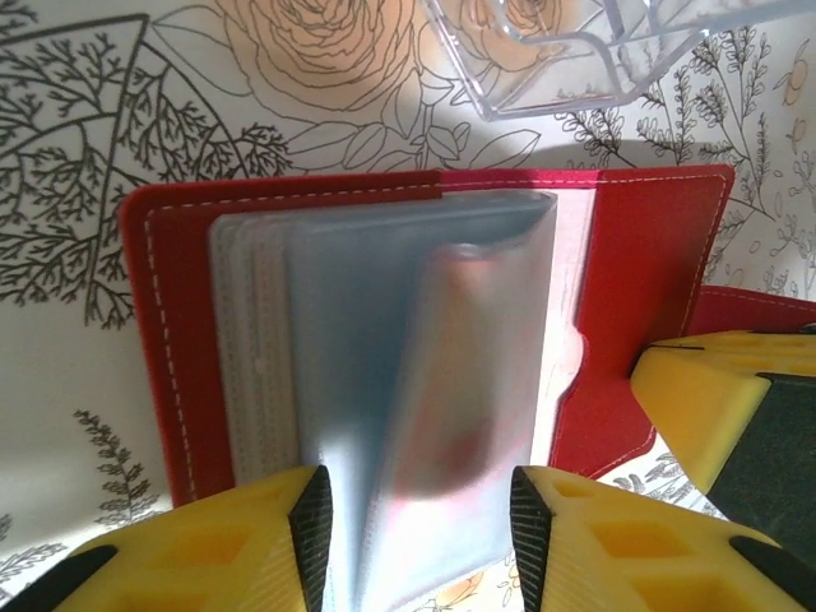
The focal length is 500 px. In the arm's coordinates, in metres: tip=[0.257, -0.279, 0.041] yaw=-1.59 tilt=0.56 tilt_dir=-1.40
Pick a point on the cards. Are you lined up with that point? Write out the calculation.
Cards: pixel (383, 344)
Where the gripper would land: (405, 470)
Gap right in the image ≈ -0.002 m
Gap up in the image ≈ 0.026 m
Image right, in the arm's axes = (cos(yaw), sin(yaw)) = (cos(-1.59), sin(-1.59)) = (-0.019, -1.000)
Image up, in the arm's axes = (-sin(yaw), cos(yaw)) = (1.000, -0.019)
Move = gap right · image right + gap up · image up = -0.002 · (-0.019, -1.000) + 0.026 · (1.000, -0.019) = (0.026, 0.002) m
Goal = tip + move = (0.257, -0.279) + (0.026, 0.002) = (0.283, -0.277) m
Distance to move = √(0.026² + 0.002²) = 0.026 m
Lined up (within 0.02 m)? 0.026 ≥ 0.02, so no
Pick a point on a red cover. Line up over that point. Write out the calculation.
Red cover: pixel (166, 319)
Where the gripper would land: (405, 470)
Gap right in the image ≈ -0.036 m
Gap up in the image ≈ 0.035 m
Image right, in the arm's axes = (cos(yaw), sin(yaw)) = (cos(-1.59), sin(-1.59)) = (-0.019, -1.000)
Image up, in the arm's axes = (-sin(yaw), cos(yaw)) = (1.000, -0.019)
Move = gap right · image right + gap up · image up = -0.036 · (-0.019, -1.000) + 0.035 · (1.000, -0.019) = (0.036, 0.035) m
Goal = tip + move = (0.257, -0.279) + (0.036, 0.035) = (0.293, -0.244) m
Distance to move = √(0.036² + 0.035²) = 0.050 m
Lined up already (within 0.02 m)? 0.050 ≥ 0.02, so no
